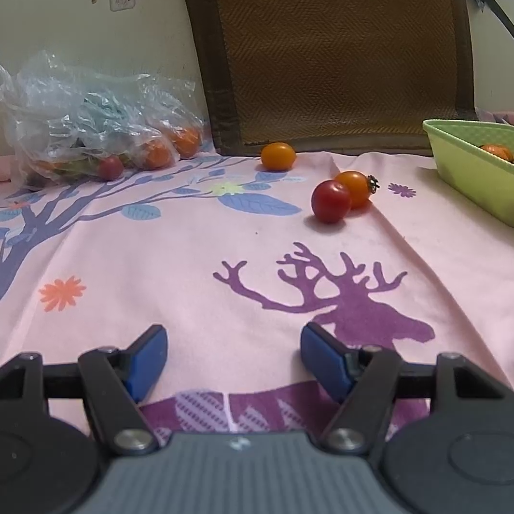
Query: So to get the red tomato at [331, 198] to the orange at [277, 157], are we moving it closer to the camera or farther from the camera?
Result: Farther
Query: Does the red tomato at [331, 198] span less than 6 cm in width? (Y/N)
Result: Y
